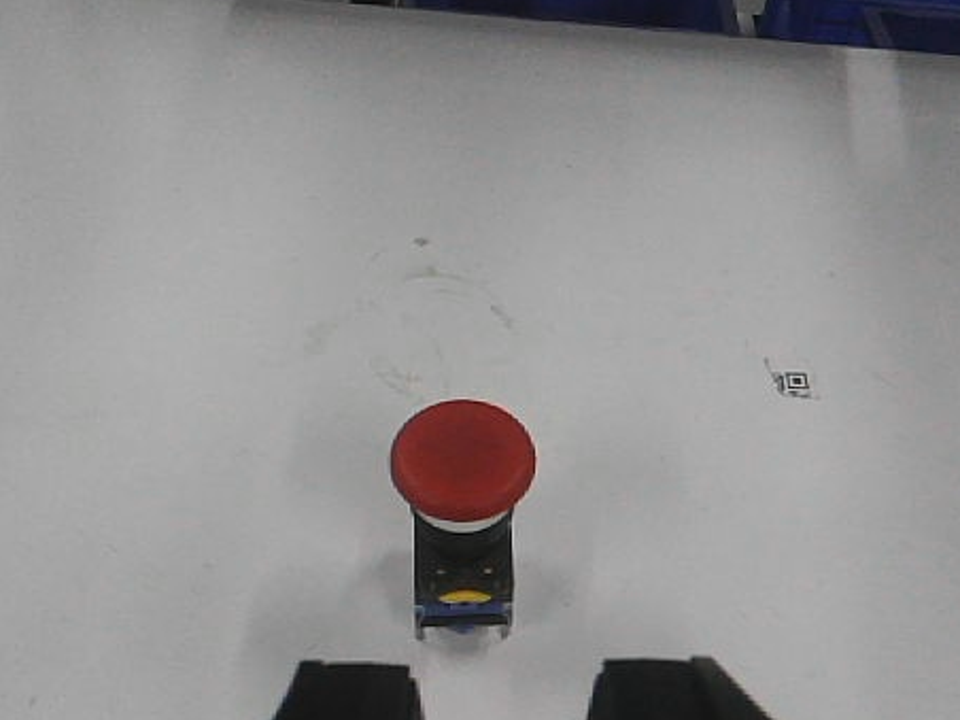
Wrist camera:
depth of the red button
Tell me briefly. Answer: Somewhere near 272 mm.
Width across the red button, please. Tell me briefly. Answer: I'd say 37 mm.
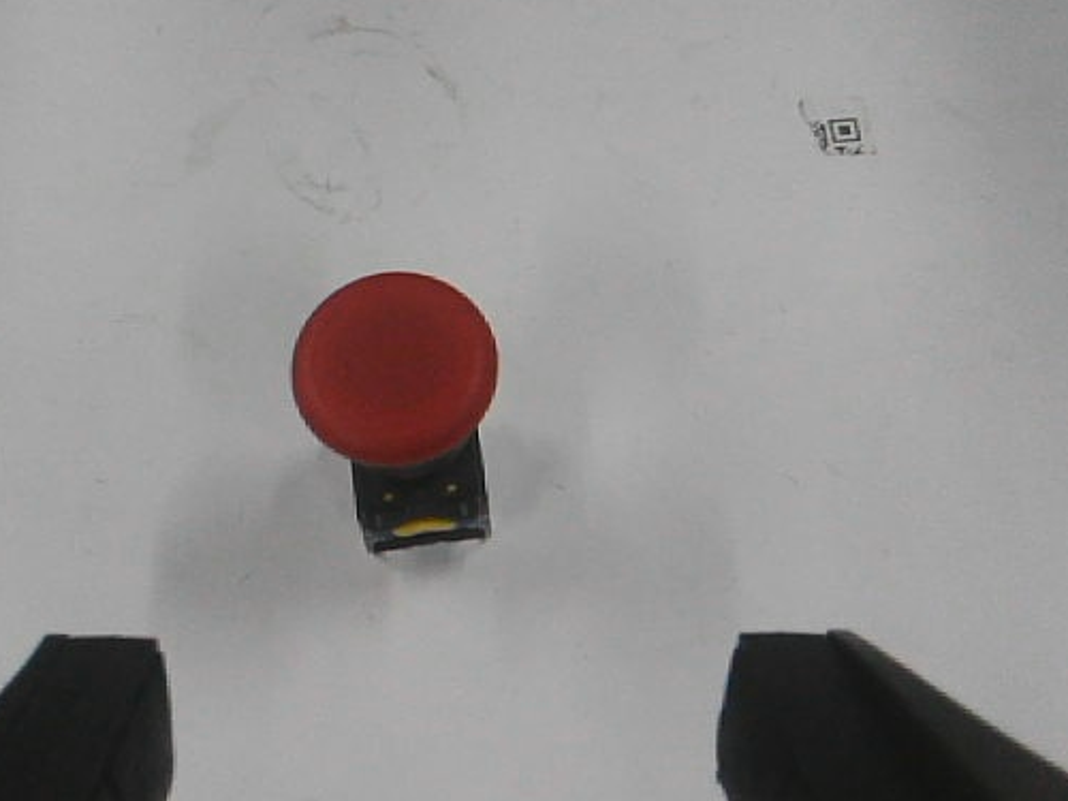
depth of the red button
Tell me briefly. Answer: Somewhere near 191 mm.
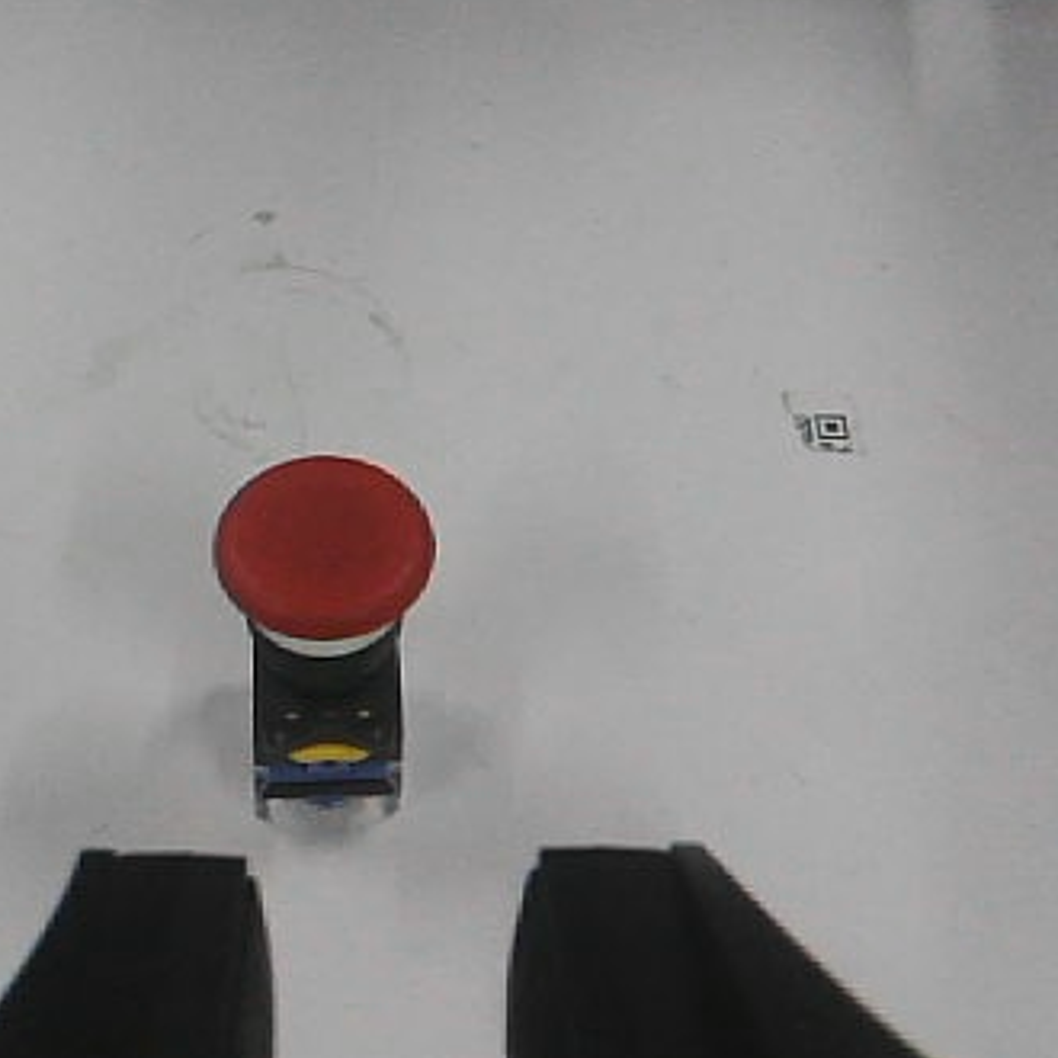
depth of the red button
Tell me briefly. Answer: Somewhere near 272 mm.
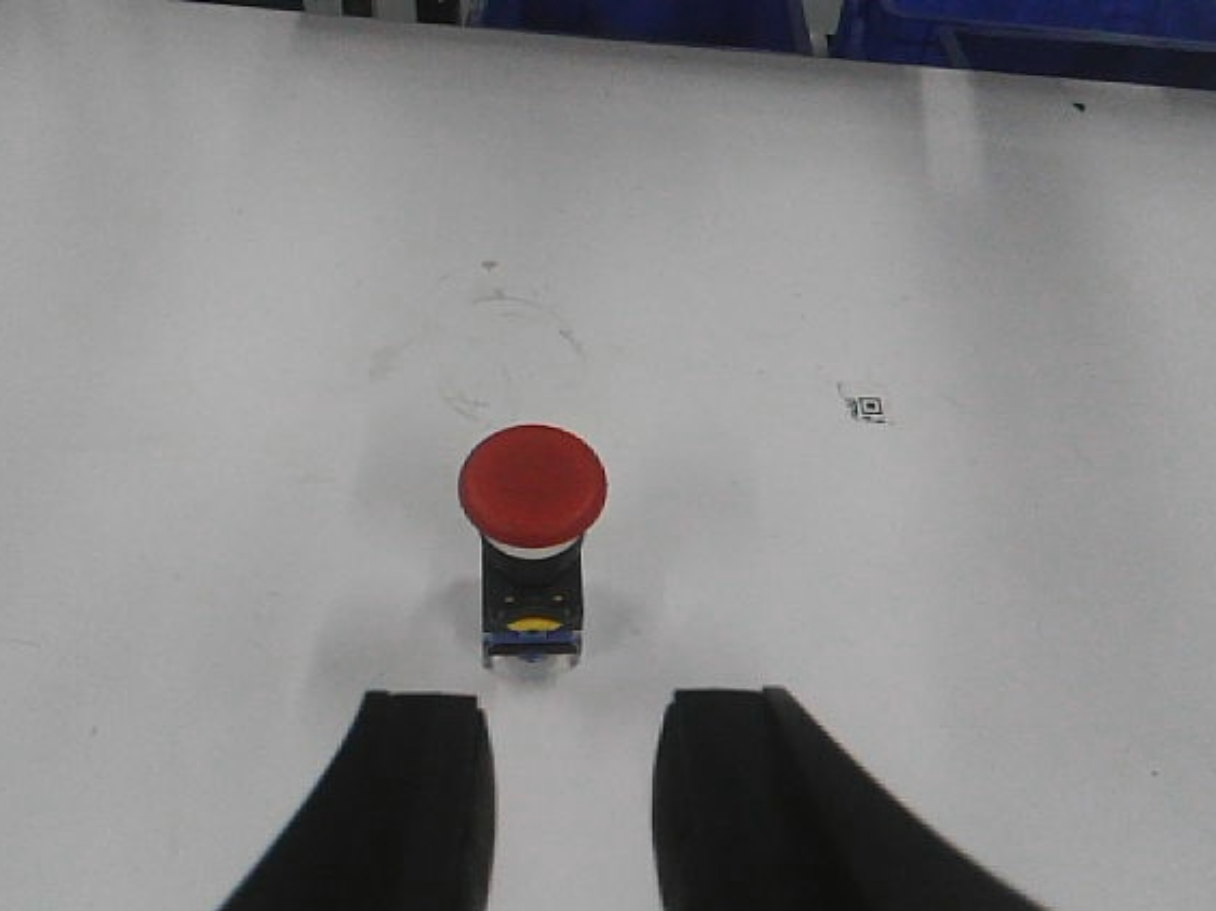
depth of the red button
Tell me briefly. Answer: Somewhere near 272 mm.
